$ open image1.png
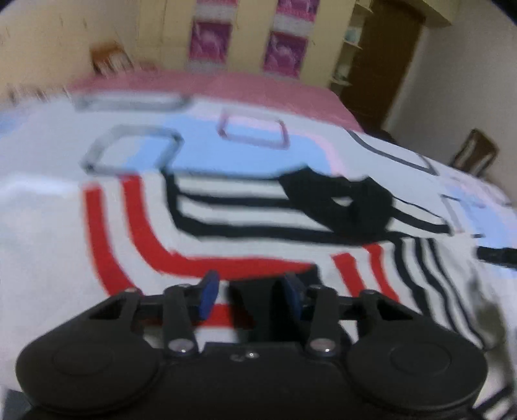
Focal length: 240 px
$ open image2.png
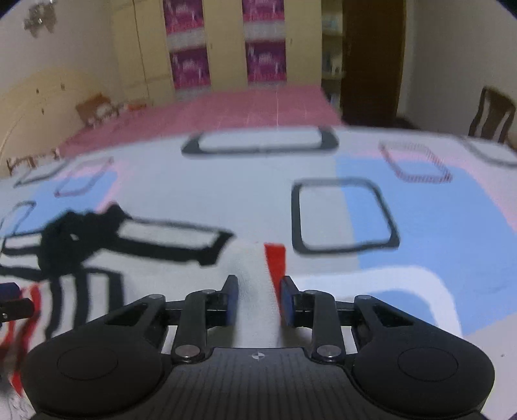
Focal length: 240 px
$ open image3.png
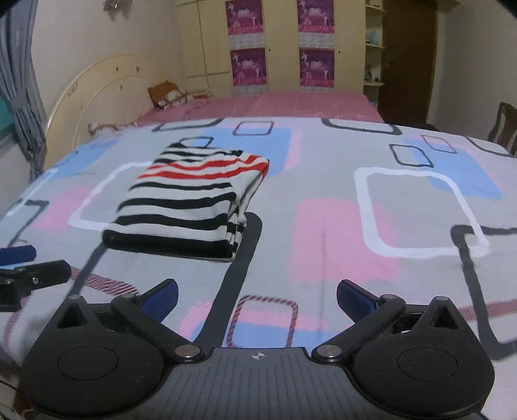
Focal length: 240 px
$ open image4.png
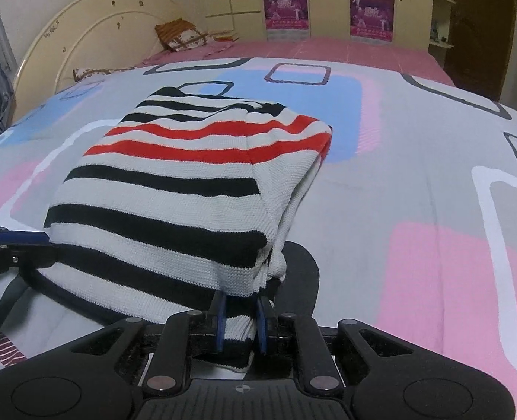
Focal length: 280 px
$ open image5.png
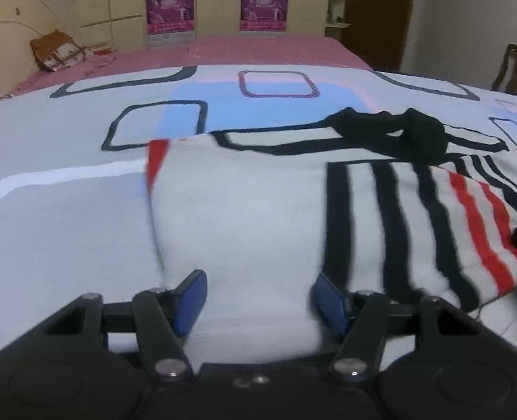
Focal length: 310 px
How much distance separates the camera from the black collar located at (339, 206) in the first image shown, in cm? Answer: About 26.2 centimetres.
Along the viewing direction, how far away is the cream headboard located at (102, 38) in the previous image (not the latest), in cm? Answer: About 120.1 centimetres.
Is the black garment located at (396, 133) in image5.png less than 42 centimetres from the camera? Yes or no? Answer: Yes.
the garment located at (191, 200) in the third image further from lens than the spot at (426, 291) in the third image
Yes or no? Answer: Yes.
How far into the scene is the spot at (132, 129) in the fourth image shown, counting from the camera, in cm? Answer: About 27.0 centimetres.
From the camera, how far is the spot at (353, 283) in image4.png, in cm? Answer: About 17.4 centimetres.
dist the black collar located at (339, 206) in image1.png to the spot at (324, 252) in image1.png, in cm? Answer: About 7.5 centimetres.
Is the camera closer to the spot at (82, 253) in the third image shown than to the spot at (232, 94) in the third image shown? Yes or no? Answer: Yes.
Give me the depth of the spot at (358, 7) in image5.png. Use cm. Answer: About 258.6 centimetres.
